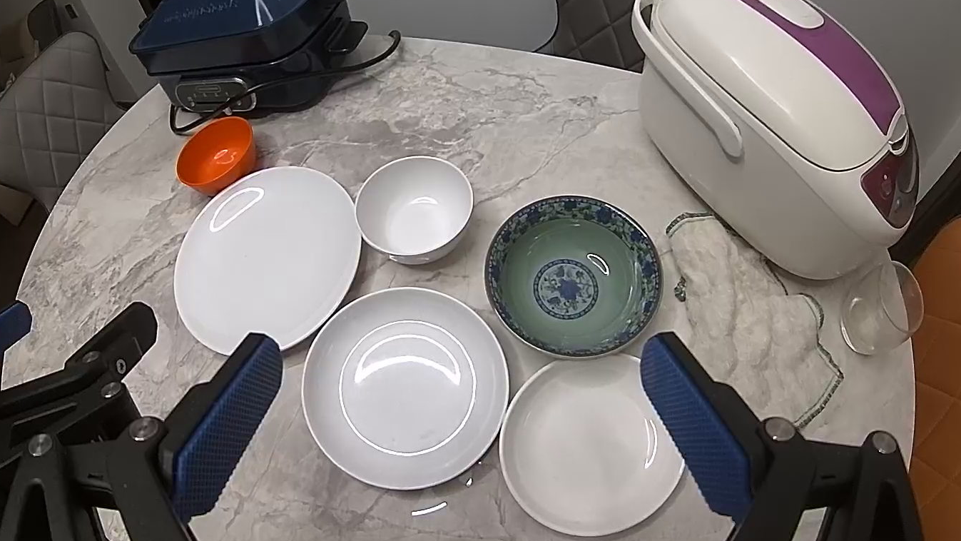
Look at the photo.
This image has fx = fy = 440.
Real-world size check: the medium white deep plate near (405, 387) or the white bowl near (416, 216), which is smaller?
the white bowl

Looking at the picture, would you say the blue-green patterned bowl near (573, 277) is left or right of the white cloth near (751, 316)?
left

If the small white plate near (591, 445) is the reference, is the white bowl near (416, 216) farther from the camera or closer?
farther

If the robot picked up the orange bowl near (216, 153) and carried it to the medium white deep plate near (405, 387), would that object end up farther from the camera or closer to it than where it started?
closer

Imagine someone sliding the small white plate near (591, 445) over to the white cloth near (751, 316). Right or left, in the image?
right

Would carrying the white cloth near (751, 316) to the orange bowl near (216, 153) move it farther from the camera or closer to the camera?
farther

Which way in the image, up or down, should the robot move the white bowl near (416, 216) to put it at the white cloth near (751, 316)?
down

Taking the white cloth near (751, 316) as the fixed target, in which direction, right or left, must the orange bowl near (216, 153) travel within the frame?
right

